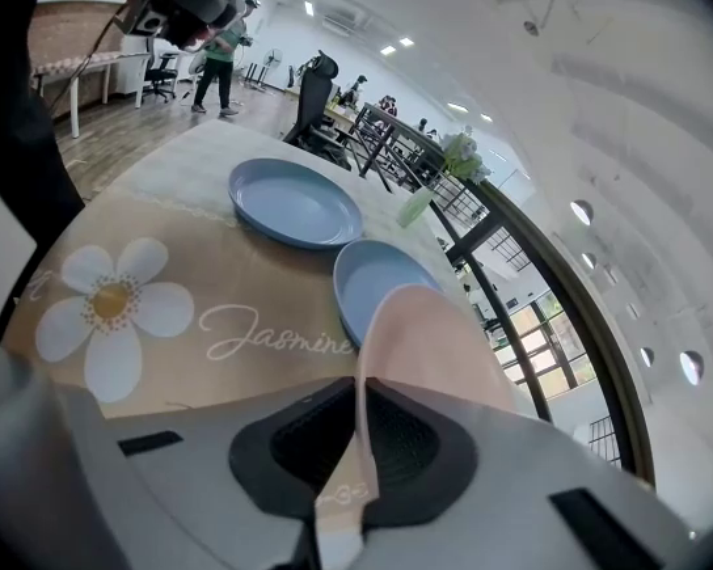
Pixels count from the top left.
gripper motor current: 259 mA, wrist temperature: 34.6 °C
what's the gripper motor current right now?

the gripper motor current is 259 mA.

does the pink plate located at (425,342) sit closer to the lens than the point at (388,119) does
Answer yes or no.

Yes.

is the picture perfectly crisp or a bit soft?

it's a bit soft, especially in the background.

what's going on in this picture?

a gripper is holding a pink plate over a table with two blue plates on a floral tablecloth, with an open office-like room and a few people in the background.

